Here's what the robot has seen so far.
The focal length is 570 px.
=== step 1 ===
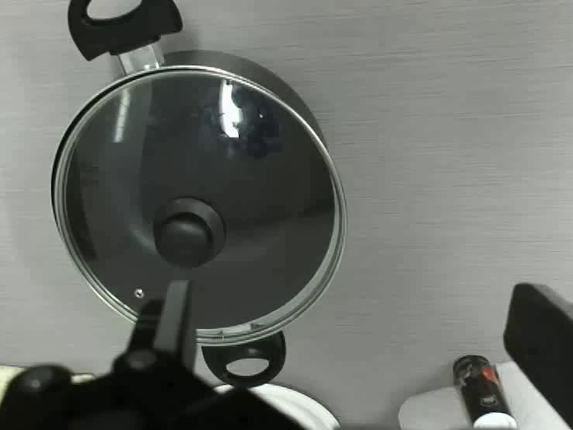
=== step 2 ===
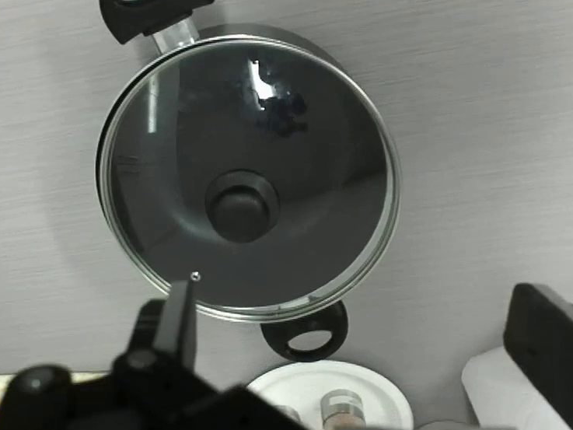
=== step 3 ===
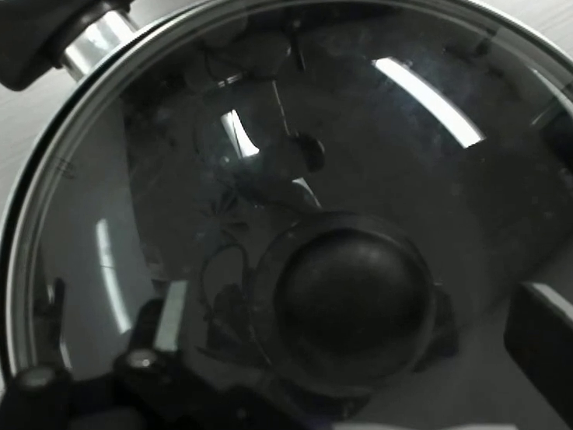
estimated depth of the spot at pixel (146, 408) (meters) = 0.101
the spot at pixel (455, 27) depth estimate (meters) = 0.227
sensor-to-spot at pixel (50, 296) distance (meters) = 0.214
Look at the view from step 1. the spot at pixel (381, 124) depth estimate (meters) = 0.547
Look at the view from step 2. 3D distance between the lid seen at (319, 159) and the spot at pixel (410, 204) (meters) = 0.173
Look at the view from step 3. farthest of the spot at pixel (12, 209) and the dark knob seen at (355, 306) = spot at pixel (12, 209)
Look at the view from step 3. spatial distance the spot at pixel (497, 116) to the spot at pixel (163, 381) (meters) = 0.175
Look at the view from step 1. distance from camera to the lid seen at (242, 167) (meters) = 0.452
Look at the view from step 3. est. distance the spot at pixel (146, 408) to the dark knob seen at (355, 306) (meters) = 0.075
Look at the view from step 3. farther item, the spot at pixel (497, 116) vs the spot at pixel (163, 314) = spot at pixel (497, 116)
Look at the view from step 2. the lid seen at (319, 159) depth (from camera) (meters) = 0.459
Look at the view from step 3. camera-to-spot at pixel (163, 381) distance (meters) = 0.107
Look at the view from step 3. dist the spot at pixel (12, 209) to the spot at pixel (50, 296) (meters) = 0.036
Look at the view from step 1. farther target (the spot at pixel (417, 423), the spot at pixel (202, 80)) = spot at pixel (417, 423)
